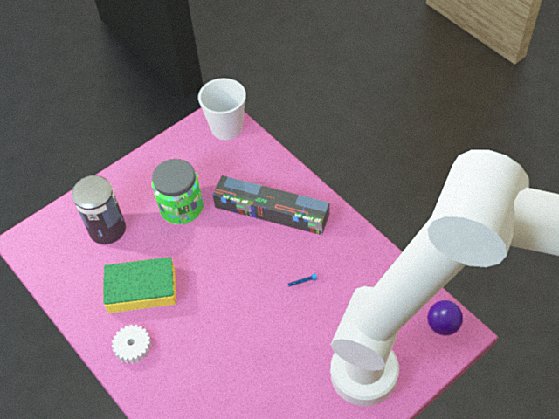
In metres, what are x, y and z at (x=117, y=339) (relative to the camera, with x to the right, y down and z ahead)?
(-0.259, 0.207, 1.278)

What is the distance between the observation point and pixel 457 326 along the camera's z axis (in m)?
1.239

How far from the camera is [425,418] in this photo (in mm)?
2163

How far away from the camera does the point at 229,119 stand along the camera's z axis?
146.4cm

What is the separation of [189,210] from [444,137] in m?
1.535

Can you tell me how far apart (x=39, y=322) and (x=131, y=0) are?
1.126 m

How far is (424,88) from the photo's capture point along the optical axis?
9.348 feet

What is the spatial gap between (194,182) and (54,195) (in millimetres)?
1426

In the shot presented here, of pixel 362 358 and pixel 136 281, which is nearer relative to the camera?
pixel 362 358

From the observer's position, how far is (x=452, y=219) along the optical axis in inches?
29.41

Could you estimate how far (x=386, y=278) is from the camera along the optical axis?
3.143ft

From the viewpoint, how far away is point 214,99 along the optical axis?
1518mm

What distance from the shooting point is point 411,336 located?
50.22 inches

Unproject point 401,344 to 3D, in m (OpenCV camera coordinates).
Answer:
(0.196, 0.217, 1.269)

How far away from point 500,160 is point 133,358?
0.723 meters

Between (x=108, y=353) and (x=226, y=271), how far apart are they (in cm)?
23.5

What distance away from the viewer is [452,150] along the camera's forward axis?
2.684 m

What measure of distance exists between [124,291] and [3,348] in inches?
47.52

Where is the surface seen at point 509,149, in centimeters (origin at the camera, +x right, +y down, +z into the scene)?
(78.3, -20.4, 267.5)

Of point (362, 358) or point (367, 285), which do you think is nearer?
point (362, 358)
